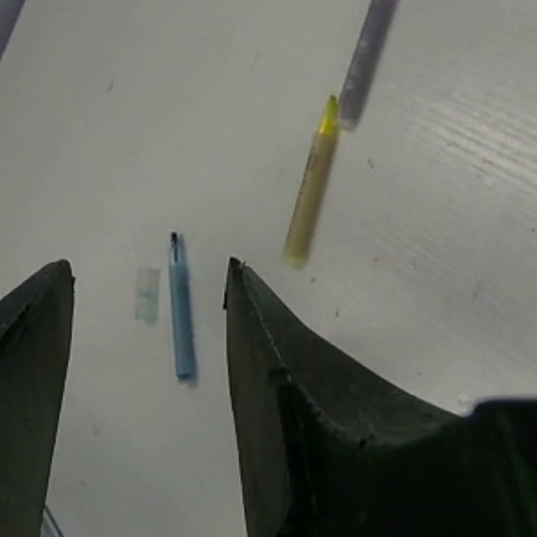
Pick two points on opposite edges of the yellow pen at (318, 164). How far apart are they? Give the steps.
Actual size ≈ 10.5 cm
Edges: (293, 264), (335, 97)
Size in the image = √((335 - 293)² + (264 - 97)²) = 172 px
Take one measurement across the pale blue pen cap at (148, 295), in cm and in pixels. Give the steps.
Actual size ≈ 4.1 cm
Edges: (148, 268), (148, 324)
Size in the image = 324 - 268 = 56 px
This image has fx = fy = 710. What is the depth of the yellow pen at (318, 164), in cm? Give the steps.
Distance = focal length · actual size / size in the image = 710 · 10.5 / 172 = 43.3 cm
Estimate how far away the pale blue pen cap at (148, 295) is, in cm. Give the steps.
Distance = focal length · actual size / size in the image = 710 · 4.1 / 56 = 52.0 cm
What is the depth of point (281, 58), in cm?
47.5
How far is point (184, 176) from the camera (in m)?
0.521
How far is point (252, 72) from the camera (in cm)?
49.1
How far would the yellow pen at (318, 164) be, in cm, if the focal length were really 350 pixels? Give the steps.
Distance = focal length · actual size / size in the image = 350 · 10.5 / 172 = 21.4 cm
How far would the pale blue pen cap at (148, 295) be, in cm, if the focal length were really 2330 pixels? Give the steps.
Distance = focal length · actual size / size in the image = 2330 · 4.1 / 56 = 170.6 cm
